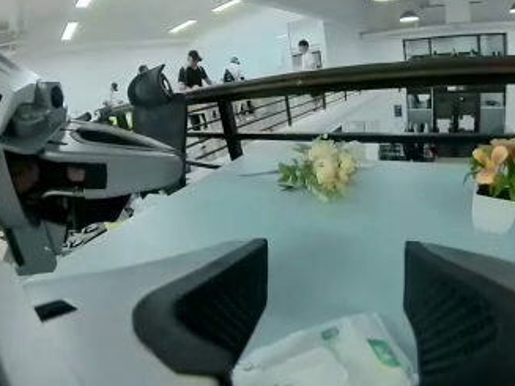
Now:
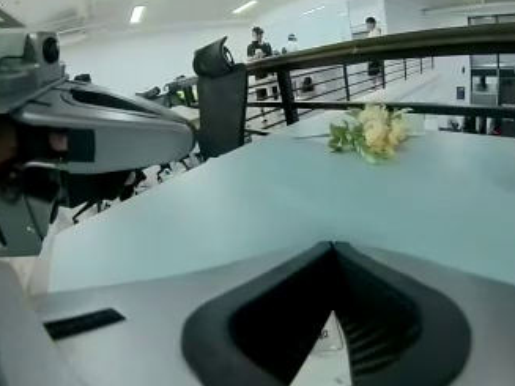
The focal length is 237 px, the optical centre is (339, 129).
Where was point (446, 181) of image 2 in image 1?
[397, 215]
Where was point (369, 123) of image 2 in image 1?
[319, 161]
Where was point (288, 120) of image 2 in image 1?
[232, 153]
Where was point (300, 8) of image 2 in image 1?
[238, 29]
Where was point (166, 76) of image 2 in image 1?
[97, 101]
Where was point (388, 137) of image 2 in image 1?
[338, 174]
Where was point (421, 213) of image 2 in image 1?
[378, 250]
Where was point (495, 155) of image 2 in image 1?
[439, 186]
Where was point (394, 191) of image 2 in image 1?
[349, 230]
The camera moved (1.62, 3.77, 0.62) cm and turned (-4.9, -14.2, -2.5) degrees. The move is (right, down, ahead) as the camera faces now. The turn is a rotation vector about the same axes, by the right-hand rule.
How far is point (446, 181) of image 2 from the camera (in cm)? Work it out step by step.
Match in image 1: (397, 215)
Lens distortion: too large to triangulate
Depth by eye ~ 36.7 cm
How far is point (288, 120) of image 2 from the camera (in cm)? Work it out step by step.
Match in image 1: (232, 153)
Lens distortion: too large to triangulate
Depth by eye ~ 113.8 cm
